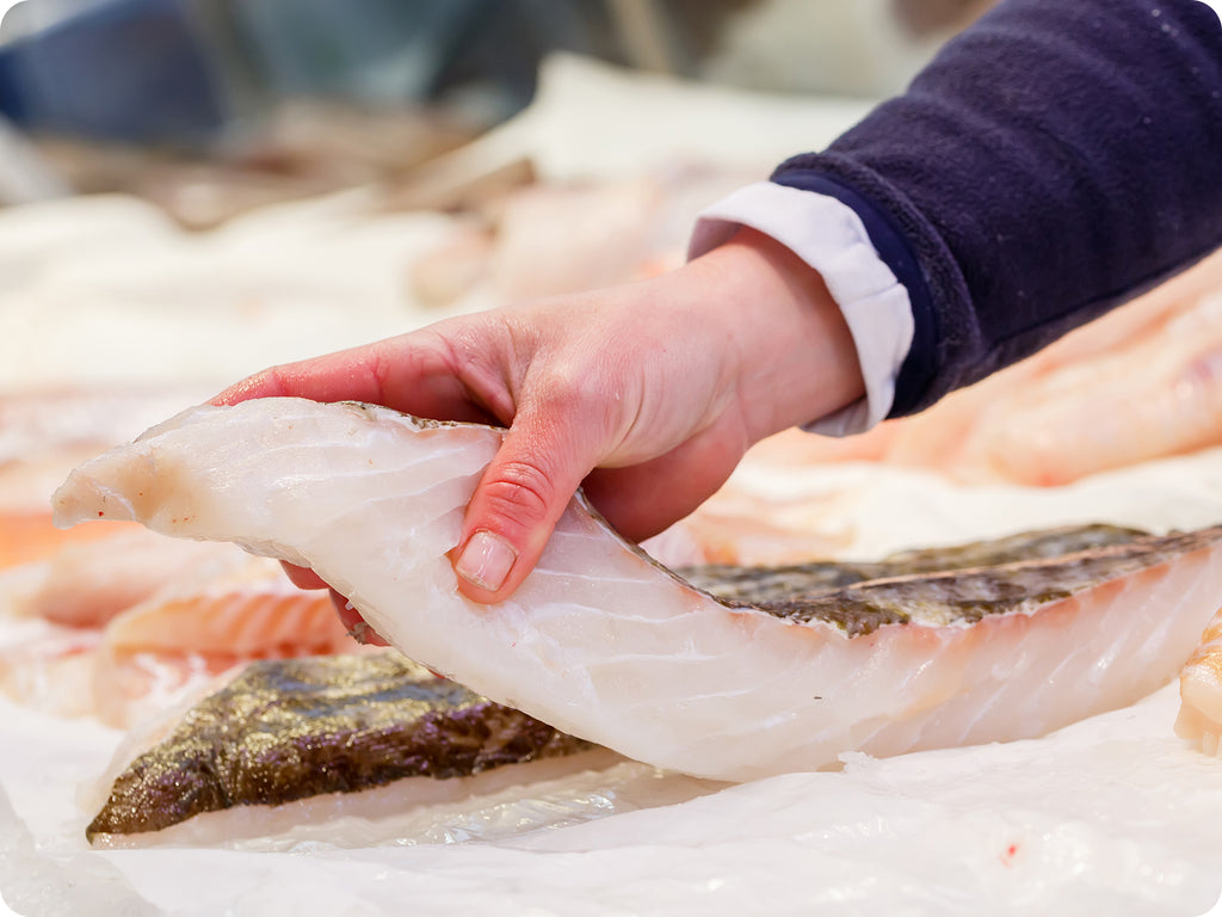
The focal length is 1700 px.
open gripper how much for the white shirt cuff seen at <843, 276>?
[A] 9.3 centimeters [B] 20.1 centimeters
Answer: A
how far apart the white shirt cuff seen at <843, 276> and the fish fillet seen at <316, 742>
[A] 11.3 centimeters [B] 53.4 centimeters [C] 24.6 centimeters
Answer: C
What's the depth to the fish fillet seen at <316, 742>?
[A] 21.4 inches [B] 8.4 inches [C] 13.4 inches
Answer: A
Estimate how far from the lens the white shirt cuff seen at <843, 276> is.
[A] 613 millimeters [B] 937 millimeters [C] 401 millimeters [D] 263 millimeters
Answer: A
